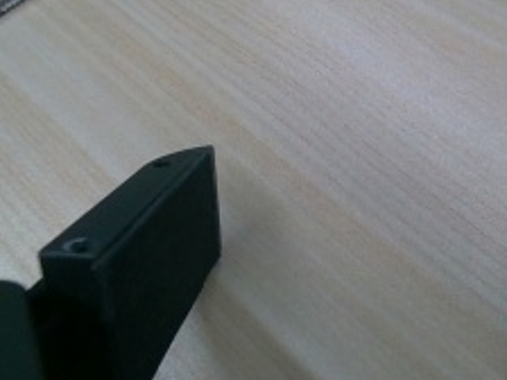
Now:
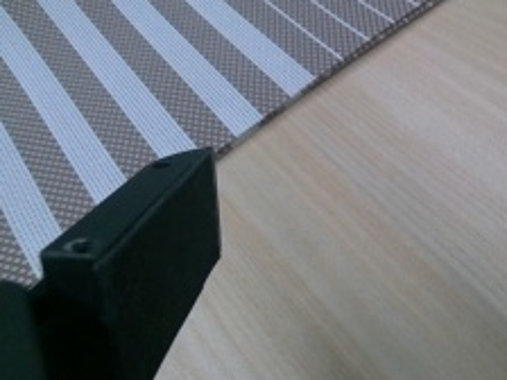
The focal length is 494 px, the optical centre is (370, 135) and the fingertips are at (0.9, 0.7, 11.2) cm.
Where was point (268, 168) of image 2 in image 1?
[49, 32]
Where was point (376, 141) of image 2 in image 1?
out of view
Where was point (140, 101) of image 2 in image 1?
out of view
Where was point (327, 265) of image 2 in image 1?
[115, 132]
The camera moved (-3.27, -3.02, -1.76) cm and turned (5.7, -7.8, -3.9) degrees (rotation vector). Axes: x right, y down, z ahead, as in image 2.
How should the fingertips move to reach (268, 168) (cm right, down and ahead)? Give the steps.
Same point in image 1: (49, 32)
Lens distortion: small
With the camera's turn undone = (49, 32) rotated by (-5.7, 7.8, 3.9) degrees = (147, 71)
Parallax in x = 147 - 268 = -121 px
Pixels from centre = 147 - 370 = -223 px
Depth = (focal length * move right - pixels from centre * move ahead) / parallax = (494 * (-3.27) - (-223) * (-1.76)) / (-121) = (-1615.38 - 392.48) / (-121) = -2007.86 / (-121) = 16.6 cm
Right of the camera = (x - centre x) * depth / focal length = (268 - 370) * 16.6 / 494 = -3.4 cm
Down from the camera = (y - centre y) * depth / focal length = (168 - 135) * 16.6 / 494 = 1.1 cm
Offset = (right, down, depth) - fingertips = (-3.4, 1.1, 16.6) - (0.9, 0.7, 11.2) = (-4.3, 0.4, 5.4) cm
Would the fingertips close on that exact spot? no
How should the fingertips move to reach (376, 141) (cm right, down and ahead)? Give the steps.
Same point in image 1: out of view, so can't triangulate
Estimated depth ≈ 16.6 cm
Right of the camera = (x - centre x) * depth / focal length = (376 - 370) * 16.6 / 494 = 0.2 cm
Down from the camera = (y - centre y) * depth / focal length = (141 - 135) * 16.6 / 494 = 0.2 cm
Offset = (right, down, depth) - fingertips = (0.2, 0.2, 16.6) - (0.9, 0.7, 11.2) = (-0.7, -0.5, 5.4) cm
Would the fingertips close on that exact spot? no
